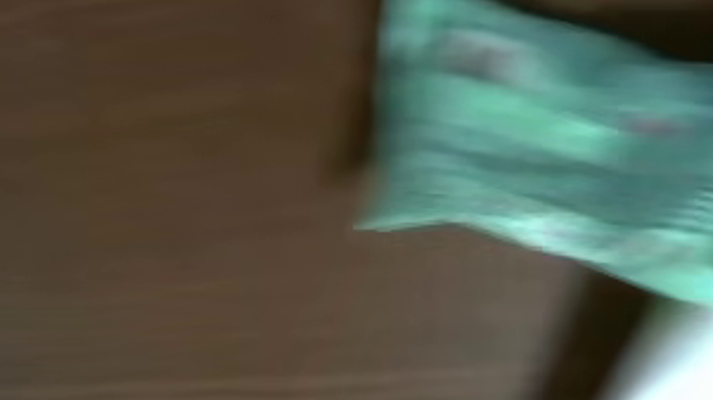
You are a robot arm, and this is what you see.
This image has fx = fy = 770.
I'd like the distance from the camera to pixel 202,247. Answer in a sentence.

It's 28.9 cm away.

Find the distance between pixel 202,247 and pixel 654,192. Answer in a sentence.

I'd say 15.4 cm.

how far is it pixel 273,313 to pixel 531,285
Answer in a sentence.

I get 9.5 cm.

